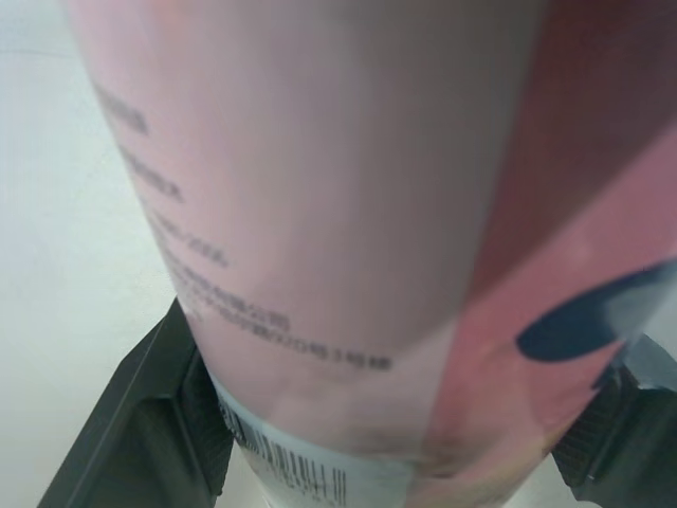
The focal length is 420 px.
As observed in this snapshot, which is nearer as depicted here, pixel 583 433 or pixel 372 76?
pixel 372 76

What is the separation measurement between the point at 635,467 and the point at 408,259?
2.04 inches

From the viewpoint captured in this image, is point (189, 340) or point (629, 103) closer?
point (629, 103)

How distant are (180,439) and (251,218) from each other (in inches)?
1.53

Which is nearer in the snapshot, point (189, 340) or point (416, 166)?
point (416, 166)

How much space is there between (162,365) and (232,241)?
0.092 ft

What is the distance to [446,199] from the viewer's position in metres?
0.037

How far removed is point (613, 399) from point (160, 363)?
0.067m

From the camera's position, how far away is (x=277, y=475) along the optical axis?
0.064m

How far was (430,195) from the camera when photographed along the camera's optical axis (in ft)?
0.121

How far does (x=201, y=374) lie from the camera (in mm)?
62

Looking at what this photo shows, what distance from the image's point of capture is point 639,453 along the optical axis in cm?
6.0

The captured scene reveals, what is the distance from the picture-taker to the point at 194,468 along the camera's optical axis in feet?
0.211

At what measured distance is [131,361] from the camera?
63 millimetres

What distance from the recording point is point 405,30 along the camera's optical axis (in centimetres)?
3.0

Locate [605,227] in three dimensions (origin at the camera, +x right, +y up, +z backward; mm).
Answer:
(27, 3, -42)

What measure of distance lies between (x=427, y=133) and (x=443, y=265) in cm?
1.3

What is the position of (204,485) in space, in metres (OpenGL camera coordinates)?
(-0.022, -0.038, -0.068)

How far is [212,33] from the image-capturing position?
0.108 ft

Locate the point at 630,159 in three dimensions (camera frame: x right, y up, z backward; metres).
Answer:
(0.027, 0.009, -0.038)
